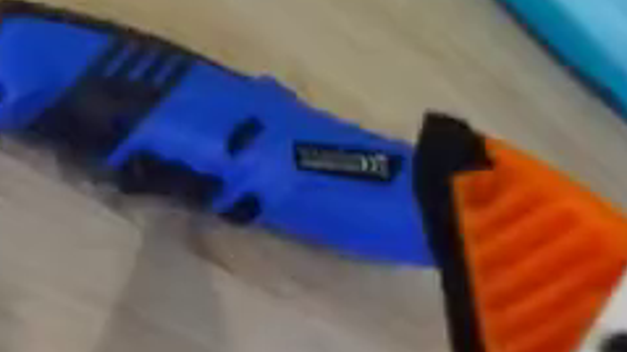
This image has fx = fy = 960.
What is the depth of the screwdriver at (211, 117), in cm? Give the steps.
Real span ≈ 4.4 cm
Opposite edges: (180, 200), (229, 70)
Span in pixels = √((229 - 180)² + (200 - 70)²) = 139 px
Distance = focal length × real span / span in pixels = 960 × 4.4 / 139 = 30.4 cm
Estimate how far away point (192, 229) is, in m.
0.334
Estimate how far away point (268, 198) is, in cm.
30.5
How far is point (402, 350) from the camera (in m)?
0.377
